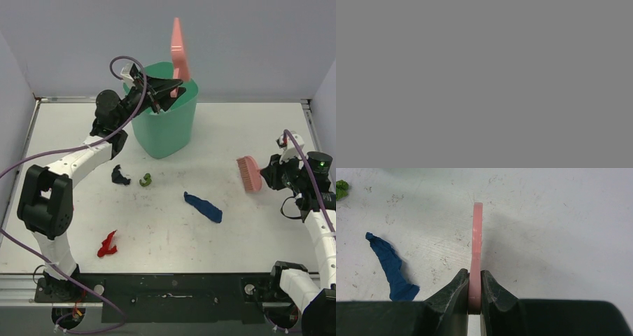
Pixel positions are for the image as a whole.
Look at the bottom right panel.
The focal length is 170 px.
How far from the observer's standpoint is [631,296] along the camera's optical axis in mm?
296

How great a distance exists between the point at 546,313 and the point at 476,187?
35.2 cm

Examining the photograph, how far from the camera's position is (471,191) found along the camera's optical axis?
1.143ft

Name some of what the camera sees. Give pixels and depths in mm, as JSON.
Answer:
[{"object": "thin pink brush handle", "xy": [476, 238], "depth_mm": 170}]

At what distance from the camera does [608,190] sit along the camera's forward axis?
34.0 cm

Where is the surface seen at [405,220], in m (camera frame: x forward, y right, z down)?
(0.339, -0.163, -0.065)

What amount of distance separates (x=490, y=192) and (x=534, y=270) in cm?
17.8

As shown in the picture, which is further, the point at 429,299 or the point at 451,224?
the point at 451,224

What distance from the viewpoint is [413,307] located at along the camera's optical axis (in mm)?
31

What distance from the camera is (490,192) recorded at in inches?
13.65

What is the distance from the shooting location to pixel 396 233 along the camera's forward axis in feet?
1.10

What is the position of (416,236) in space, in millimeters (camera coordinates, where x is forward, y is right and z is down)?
(331, -136, -31)

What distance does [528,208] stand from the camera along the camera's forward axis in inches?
13.26

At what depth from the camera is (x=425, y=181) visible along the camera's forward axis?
14.08 inches

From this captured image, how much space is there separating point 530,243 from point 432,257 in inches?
7.40

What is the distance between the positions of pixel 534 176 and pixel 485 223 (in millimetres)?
144

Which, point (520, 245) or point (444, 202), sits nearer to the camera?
point (520, 245)

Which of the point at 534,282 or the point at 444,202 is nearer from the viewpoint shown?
the point at 534,282
